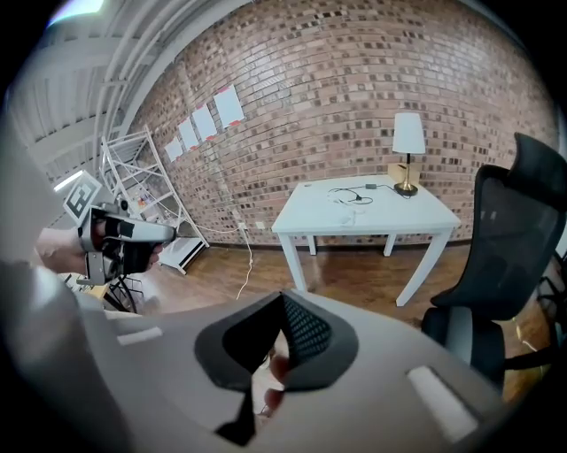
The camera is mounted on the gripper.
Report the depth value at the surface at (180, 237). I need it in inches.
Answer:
87.6 in
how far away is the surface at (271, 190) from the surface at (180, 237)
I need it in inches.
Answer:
87.8 in
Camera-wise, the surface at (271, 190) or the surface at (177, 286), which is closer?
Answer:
The surface at (271, 190)
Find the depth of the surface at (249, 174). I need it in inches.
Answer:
44.1 in
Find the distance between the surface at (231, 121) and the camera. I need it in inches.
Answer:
34.4 in
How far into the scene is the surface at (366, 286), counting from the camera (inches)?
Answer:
36.5 in
